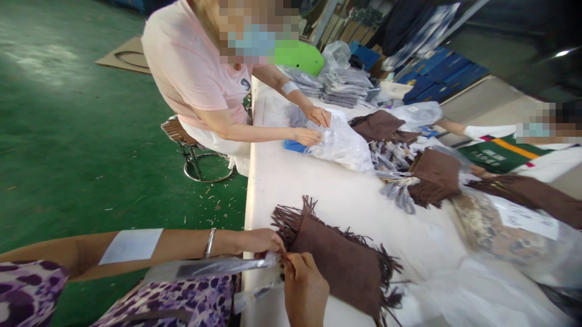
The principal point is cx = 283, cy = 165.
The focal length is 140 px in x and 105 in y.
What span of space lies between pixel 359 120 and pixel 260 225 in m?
0.887

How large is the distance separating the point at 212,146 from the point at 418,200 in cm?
103.8

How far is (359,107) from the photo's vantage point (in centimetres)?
123.9

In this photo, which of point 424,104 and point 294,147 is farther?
point 424,104

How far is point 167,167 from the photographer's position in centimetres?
115.1

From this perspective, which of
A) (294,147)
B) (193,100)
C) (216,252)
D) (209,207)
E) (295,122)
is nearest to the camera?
(216,252)

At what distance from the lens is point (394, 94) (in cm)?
129.9

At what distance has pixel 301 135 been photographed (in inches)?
18.47

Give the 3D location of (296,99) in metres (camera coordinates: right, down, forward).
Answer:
(0.051, -0.345, 0.558)

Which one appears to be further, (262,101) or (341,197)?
(262,101)

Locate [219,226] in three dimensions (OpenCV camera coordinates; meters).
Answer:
(-0.444, 0.572, 0.996)

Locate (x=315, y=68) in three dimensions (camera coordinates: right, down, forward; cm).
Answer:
(22.6, -90.1, 99.6)

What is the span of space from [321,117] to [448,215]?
88.9cm

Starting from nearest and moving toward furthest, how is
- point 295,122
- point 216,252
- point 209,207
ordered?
point 216,252
point 295,122
point 209,207

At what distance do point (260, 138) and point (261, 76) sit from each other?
37.1 cm

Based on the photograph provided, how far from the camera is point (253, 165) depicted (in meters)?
0.516

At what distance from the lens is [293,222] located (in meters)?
0.412

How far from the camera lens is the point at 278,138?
1.515ft

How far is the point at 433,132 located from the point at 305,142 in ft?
5.072

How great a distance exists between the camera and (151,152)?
46.94 inches

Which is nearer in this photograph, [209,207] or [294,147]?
[294,147]

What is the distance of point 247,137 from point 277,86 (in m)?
0.362

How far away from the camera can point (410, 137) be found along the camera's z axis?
78.9cm
